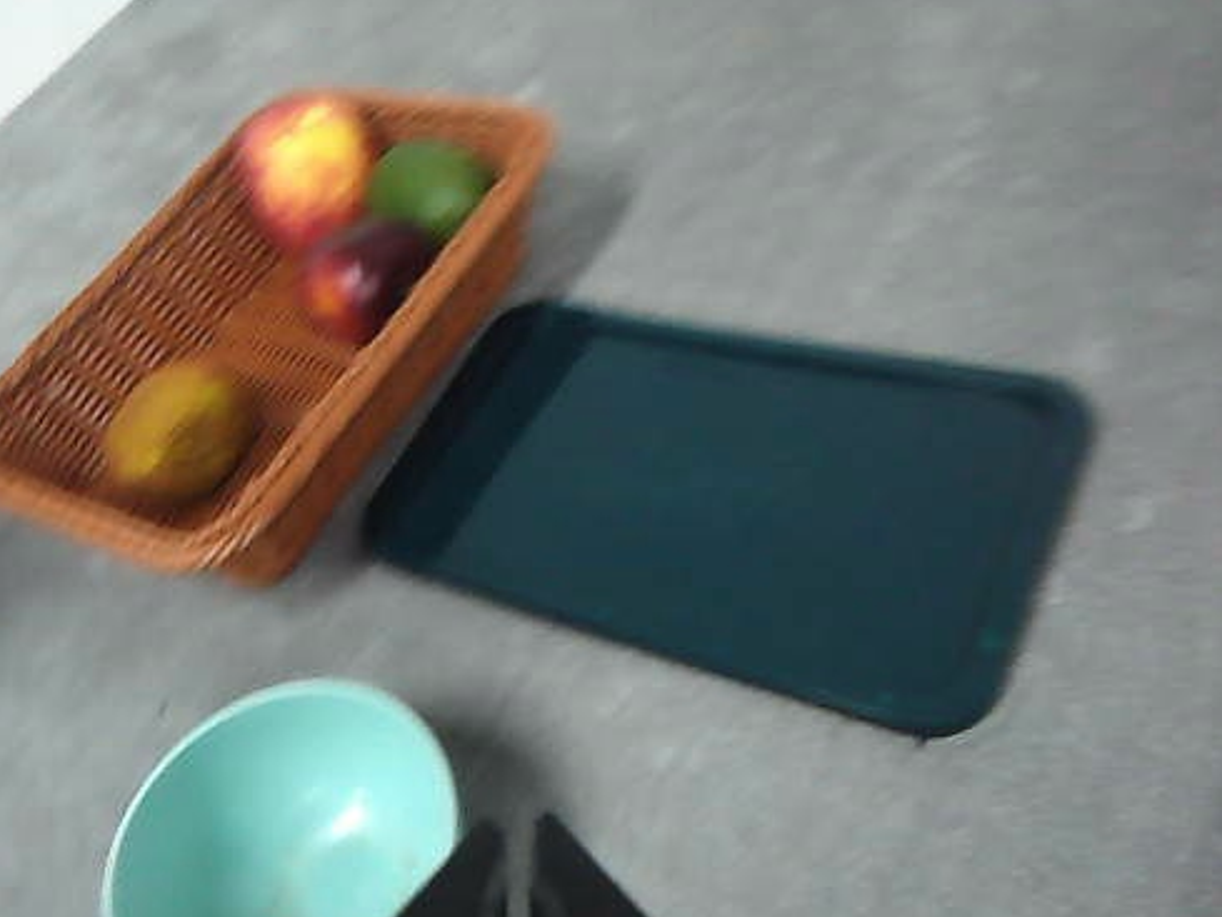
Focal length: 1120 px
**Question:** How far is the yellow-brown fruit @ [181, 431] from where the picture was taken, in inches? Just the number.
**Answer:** 19.7

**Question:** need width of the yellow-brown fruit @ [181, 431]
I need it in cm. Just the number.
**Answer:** 7.6

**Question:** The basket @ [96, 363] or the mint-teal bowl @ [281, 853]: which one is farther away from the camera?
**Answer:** basket

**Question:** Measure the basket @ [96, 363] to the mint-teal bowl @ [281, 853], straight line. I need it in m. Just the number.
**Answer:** 0.293

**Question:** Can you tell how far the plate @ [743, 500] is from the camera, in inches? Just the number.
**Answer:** 17.7

